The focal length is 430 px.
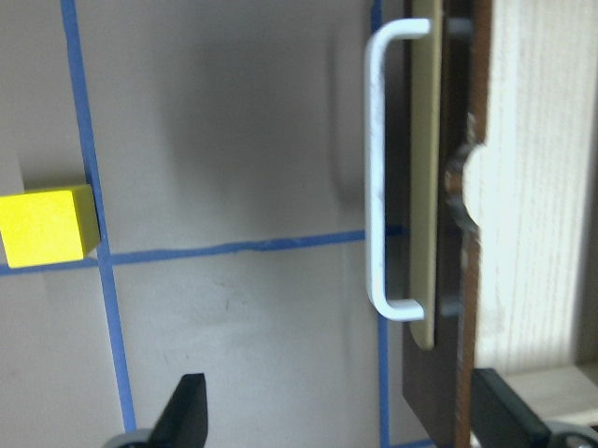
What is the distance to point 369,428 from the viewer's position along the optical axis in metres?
0.44

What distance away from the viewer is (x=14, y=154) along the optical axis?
32.7cm

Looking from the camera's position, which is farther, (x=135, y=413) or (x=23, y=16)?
(x=135, y=413)

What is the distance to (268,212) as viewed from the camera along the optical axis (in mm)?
378

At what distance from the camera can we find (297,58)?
359 millimetres

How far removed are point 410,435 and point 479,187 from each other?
0.980ft

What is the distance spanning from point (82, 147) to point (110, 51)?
7.6 cm

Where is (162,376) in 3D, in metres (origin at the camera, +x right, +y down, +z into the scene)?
(-0.123, 0.134, 0.384)

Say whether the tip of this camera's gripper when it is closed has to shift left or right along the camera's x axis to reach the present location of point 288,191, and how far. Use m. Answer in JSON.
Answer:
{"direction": "left", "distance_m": 0.024}

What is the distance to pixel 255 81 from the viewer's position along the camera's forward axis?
1.167 feet

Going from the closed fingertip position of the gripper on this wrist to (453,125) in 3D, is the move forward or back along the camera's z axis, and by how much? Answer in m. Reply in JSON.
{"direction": "forward", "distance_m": 0.056}

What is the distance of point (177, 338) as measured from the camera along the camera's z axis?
380mm

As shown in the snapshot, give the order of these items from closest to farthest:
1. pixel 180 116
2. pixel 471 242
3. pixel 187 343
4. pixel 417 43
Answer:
1. pixel 471 242
2. pixel 417 43
3. pixel 180 116
4. pixel 187 343

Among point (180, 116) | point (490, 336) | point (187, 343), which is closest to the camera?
point (490, 336)

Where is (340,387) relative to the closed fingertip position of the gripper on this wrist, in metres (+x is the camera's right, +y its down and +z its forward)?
(0.026, 0.102, 0.264)

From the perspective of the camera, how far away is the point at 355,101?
37.7cm

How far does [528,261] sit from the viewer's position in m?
0.30

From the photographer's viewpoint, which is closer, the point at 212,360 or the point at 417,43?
the point at 417,43

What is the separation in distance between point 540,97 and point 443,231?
4.86 inches

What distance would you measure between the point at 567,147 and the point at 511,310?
0.12 m

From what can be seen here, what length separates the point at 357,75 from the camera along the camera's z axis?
1.223 ft

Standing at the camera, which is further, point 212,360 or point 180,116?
point 212,360

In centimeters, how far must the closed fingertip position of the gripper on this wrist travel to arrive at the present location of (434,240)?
11.3

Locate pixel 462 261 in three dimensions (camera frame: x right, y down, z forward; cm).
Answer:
(8.0, 1.8, 21.7)

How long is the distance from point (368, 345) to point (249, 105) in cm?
25.1

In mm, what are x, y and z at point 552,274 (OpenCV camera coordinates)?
(177, 35, 305)

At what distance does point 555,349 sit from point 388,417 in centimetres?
19.0
